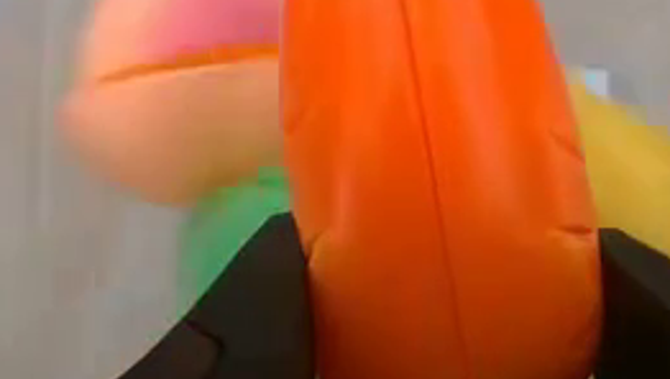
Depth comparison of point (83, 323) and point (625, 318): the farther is point (83, 323).
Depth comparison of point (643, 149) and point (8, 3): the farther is point (8, 3).
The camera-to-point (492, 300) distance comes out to 83 millimeters.
